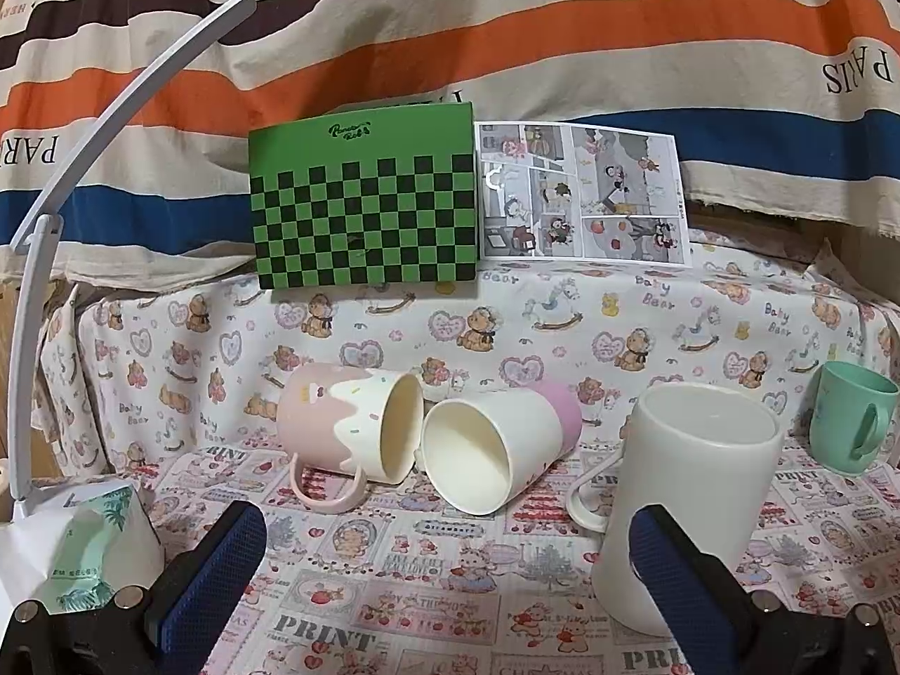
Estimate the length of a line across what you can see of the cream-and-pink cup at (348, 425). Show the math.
True size ≈ 10.1 cm
Edges: (339, 512), (355, 367)
Size in pixels = sqrt((355 - 339)^2 + (512 - 367)^2) = 146 px
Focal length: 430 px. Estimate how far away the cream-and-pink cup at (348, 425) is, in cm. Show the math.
Distance = focal length * true size / size in pixels = 430 * 10.1 / 146 = 29.7 cm
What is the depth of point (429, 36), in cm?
32.4
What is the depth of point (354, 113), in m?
0.26
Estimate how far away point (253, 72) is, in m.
0.31
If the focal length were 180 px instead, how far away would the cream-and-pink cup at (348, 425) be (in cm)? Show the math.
Distance = focal length * true size / size in pixels = 180 * 10.1 / 146 = 12.5 cm
